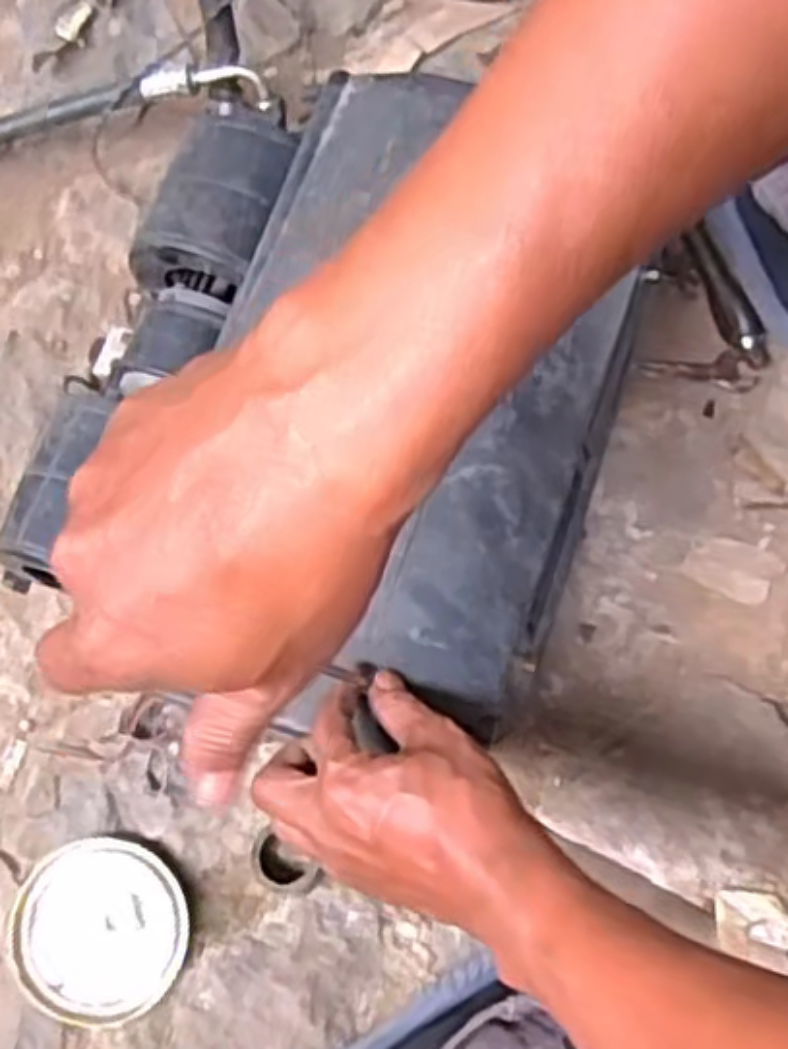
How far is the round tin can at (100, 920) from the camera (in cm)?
71.7
